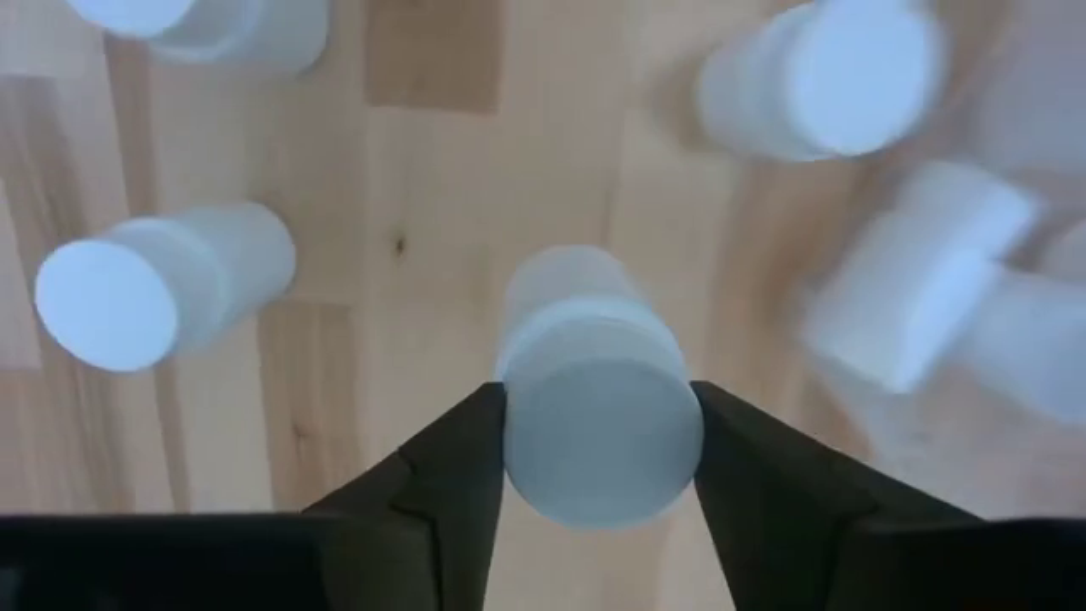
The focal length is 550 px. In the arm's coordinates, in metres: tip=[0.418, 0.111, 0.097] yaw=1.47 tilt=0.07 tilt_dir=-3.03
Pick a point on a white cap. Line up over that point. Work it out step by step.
White cap: at (104, 296)
Where the gripper would land: (599, 403)
Offset right in the image: about -0.124 m
Offset up in the image: about 0.012 m
Image right, in the arm's axes = (cos(yaw), sin(yaw)) = (cos(1.47), sin(1.47)) = (0.101, 0.995)
Image up, in the arm's axes = (-sin(yaw), cos(yaw)) = (-0.995, 0.101)
Move = offset right * image right + offset up * image up = -0.124 * (0.101, 0.995) + 0.012 * (-0.995, 0.101) = (-0.024, -0.122) m
Target = tip + move = (0.418, 0.111) + (-0.024, -0.122) = (0.394, -0.011) m
Distance to move = sqrt((-0.024)^2 + (-0.122)^2) = 0.124 m
Lined up to begin with (within 0.02 m)? 0.124 >= 0.02, so no
